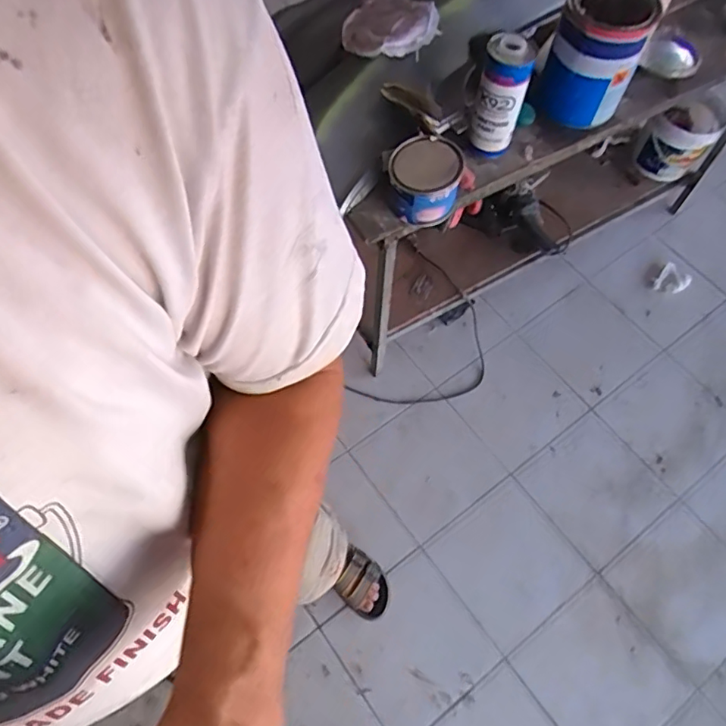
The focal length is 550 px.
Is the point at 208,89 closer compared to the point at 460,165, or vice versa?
the point at 208,89

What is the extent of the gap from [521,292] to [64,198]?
1571 millimetres

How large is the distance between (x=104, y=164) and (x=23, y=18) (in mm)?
40

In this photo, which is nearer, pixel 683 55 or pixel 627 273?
pixel 683 55

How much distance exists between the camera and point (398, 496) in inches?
53.97

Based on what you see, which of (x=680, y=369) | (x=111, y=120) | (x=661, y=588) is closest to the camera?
(x=111, y=120)

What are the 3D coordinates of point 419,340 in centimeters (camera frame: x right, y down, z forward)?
(15.8, -6.3, 155.0)

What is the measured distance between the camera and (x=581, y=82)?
1041mm

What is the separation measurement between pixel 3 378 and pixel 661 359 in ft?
5.54

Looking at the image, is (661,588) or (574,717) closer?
(574,717)

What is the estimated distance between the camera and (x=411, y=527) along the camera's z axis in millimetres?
1332

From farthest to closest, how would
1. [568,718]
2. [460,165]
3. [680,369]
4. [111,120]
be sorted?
[680,369] → [568,718] → [460,165] → [111,120]

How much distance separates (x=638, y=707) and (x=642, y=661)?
9.2 centimetres

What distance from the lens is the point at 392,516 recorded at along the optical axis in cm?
134.0

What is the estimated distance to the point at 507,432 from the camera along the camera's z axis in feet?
4.82

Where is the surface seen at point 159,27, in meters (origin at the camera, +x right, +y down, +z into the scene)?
(-0.060, -0.098, 0.162)

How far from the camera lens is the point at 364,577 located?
4.114ft

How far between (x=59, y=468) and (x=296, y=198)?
0.15 m

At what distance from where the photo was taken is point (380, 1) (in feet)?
3.44

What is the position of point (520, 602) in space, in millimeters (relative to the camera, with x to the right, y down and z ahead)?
(363, 553, 1279)

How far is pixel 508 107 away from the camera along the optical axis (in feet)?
3.18

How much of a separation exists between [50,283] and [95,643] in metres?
0.22

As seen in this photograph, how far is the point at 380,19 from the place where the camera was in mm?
1042
